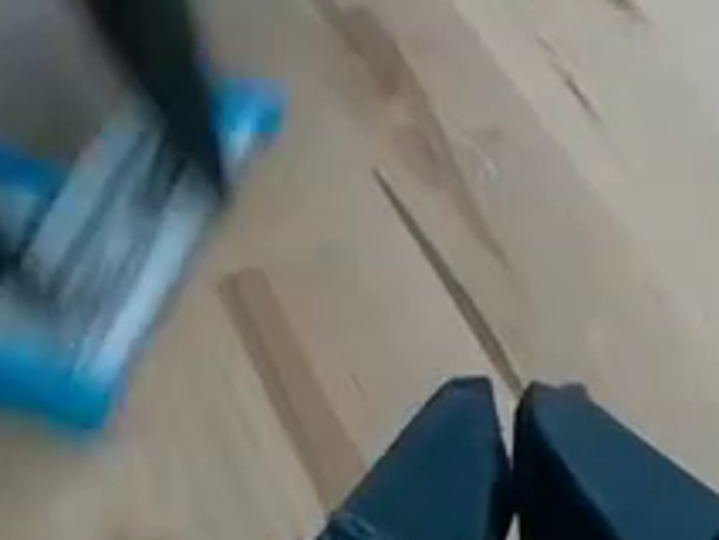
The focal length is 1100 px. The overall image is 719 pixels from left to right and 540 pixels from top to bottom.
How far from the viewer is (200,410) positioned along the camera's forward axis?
22.2 cm

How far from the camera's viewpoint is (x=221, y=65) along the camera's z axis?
0.906 ft

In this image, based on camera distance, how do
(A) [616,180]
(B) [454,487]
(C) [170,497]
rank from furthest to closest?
(A) [616,180], (C) [170,497], (B) [454,487]

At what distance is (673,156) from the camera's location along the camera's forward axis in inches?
10.24

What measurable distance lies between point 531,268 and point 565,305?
1.2 cm

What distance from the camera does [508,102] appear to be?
0.886 ft

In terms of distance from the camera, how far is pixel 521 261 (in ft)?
0.795

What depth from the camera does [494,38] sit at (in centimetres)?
28.3

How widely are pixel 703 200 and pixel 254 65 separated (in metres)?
0.115

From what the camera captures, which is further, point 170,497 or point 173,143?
point 173,143

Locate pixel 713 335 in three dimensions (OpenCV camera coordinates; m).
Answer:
(0.077, 0.014, 0.231)

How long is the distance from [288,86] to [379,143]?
0.029m

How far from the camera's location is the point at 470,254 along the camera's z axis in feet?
0.799

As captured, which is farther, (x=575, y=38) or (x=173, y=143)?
(x=575, y=38)

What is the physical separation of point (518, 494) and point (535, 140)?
180mm

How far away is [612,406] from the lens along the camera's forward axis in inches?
8.73

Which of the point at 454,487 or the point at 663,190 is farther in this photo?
the point at 663,190

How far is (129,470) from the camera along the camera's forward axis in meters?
0.214

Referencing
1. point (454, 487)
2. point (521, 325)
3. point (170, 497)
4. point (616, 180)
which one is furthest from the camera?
point (616, 180)

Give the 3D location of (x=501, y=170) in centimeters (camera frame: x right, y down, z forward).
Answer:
(3.4, -2.4, 25.8)

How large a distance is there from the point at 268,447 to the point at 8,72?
0.404 ft

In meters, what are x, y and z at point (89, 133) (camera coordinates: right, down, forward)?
(-0.064, -0.033, 0.264)

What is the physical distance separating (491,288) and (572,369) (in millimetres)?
25
